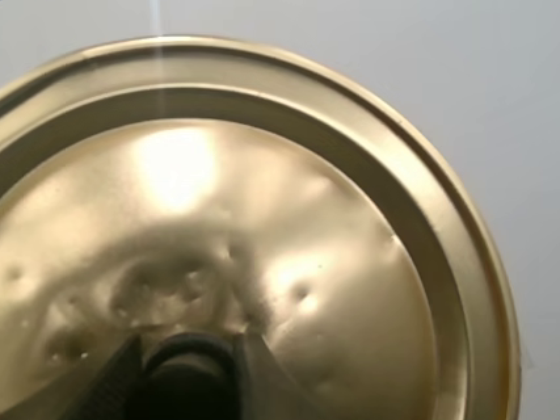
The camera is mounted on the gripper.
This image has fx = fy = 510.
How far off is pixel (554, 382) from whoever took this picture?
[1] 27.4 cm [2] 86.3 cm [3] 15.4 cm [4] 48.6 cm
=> 1
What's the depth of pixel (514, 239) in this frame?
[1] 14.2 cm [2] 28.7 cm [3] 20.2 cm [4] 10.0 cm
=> 2
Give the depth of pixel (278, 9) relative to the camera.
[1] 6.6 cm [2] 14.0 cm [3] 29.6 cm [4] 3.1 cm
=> 3
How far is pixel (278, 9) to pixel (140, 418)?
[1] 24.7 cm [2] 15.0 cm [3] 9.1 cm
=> 1
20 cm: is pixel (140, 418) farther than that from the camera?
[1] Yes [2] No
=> 2
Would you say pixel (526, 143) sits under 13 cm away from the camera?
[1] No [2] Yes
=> 1
